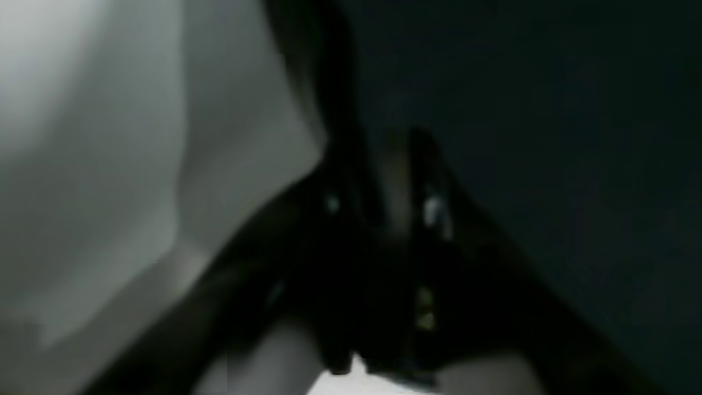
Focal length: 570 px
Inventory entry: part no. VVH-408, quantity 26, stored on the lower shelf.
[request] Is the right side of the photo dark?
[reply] Yes, the right side is very dark.
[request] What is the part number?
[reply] VVH-408
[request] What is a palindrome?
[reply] A palindrome is a word or phrase that reads the same backwards as forwards.
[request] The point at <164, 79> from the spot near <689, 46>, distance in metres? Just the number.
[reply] 0.142
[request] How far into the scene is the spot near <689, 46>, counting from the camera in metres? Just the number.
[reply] 0.150
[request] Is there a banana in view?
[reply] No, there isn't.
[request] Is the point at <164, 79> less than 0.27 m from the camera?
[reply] yep
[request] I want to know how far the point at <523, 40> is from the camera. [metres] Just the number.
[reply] 0.147
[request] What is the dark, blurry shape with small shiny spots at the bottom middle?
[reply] It looks like the jaws of the gripper holding the camera.
